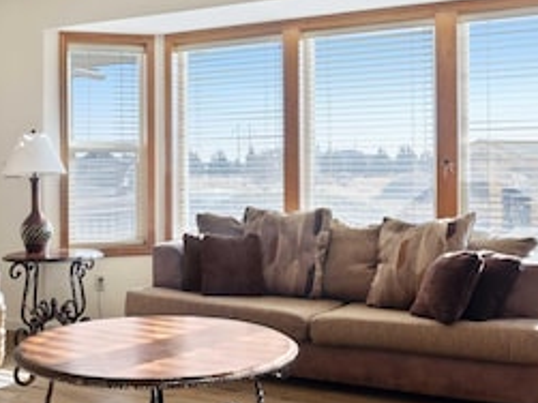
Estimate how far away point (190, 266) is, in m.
4.539
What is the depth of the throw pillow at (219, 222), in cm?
482.8
